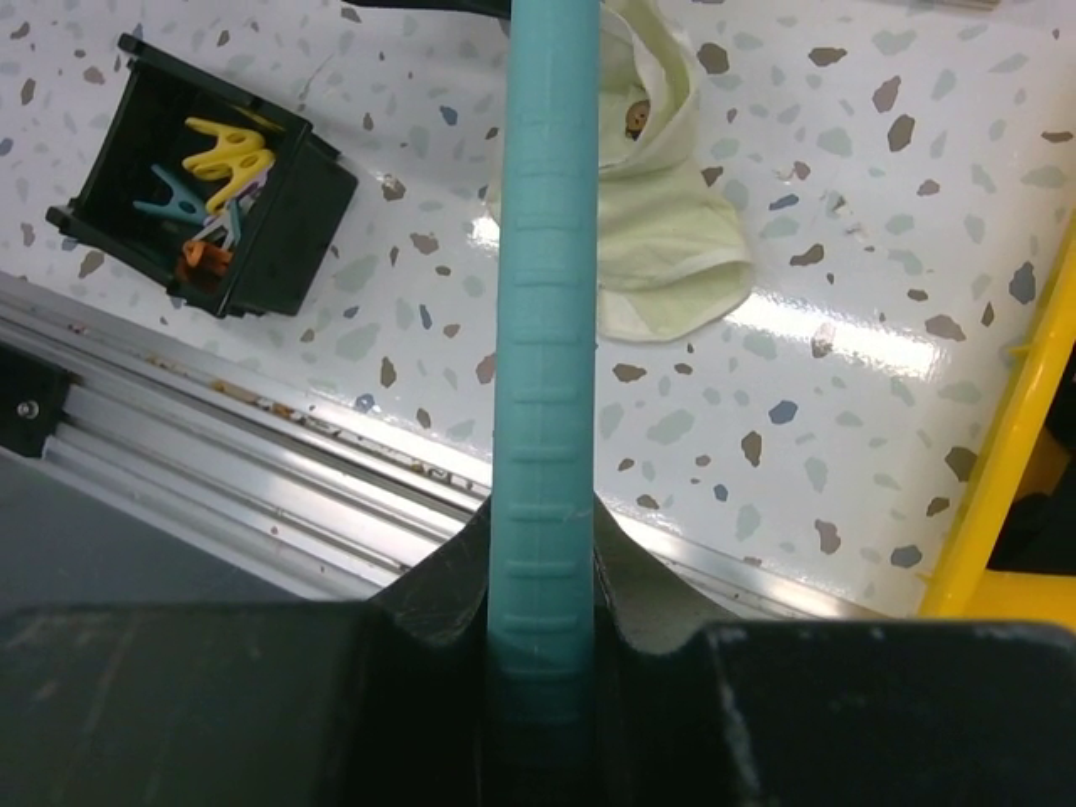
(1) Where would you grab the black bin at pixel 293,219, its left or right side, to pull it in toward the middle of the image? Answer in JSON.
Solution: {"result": "right"}
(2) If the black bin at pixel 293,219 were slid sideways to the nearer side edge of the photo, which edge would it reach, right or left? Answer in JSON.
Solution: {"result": "left"}
